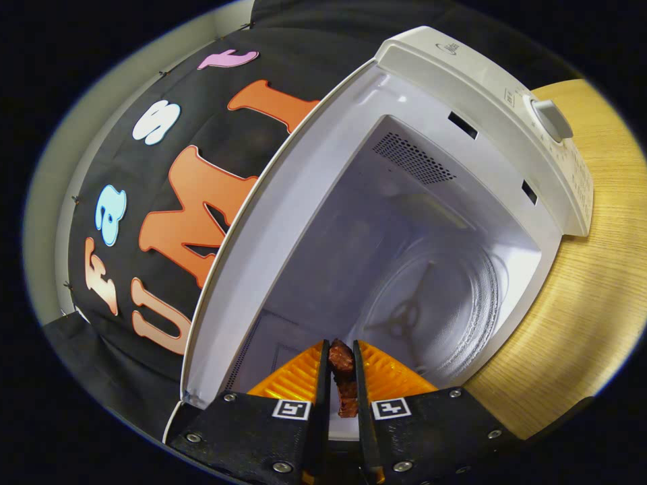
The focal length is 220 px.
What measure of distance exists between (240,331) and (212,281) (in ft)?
0.097

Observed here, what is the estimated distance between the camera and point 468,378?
0.135m

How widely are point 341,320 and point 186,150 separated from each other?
24.78 inches

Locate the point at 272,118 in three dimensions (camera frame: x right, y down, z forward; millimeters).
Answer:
(-143, -376, 480)

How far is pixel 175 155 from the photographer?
1.544 feet

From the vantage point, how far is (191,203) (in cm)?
48.6

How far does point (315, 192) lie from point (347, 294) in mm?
281

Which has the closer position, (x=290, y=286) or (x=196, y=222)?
(x=290, y=286)

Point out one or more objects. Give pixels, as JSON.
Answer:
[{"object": "control knob", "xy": [549, 120]}, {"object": "white microwave", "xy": [485, 87]}]

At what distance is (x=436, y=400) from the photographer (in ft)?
0.167

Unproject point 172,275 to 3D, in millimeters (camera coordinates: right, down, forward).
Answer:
(-435, 102, 503)

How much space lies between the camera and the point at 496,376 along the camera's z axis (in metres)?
0.118

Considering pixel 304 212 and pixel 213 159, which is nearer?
pixel 304 212

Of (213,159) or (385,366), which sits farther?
(213,159)

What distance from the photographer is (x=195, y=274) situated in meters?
0.506

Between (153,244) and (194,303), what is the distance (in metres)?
0.229

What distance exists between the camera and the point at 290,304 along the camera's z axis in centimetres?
32.8

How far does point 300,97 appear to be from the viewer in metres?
0.478
